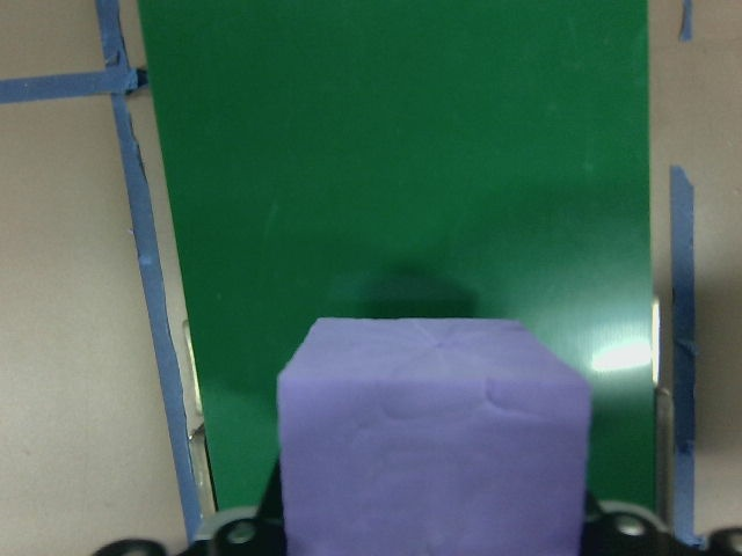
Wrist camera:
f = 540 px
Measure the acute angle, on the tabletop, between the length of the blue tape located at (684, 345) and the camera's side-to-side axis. About 84 deg
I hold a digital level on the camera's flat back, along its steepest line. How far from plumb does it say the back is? About 80 deg
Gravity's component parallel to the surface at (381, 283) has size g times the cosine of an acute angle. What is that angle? About 89 deg
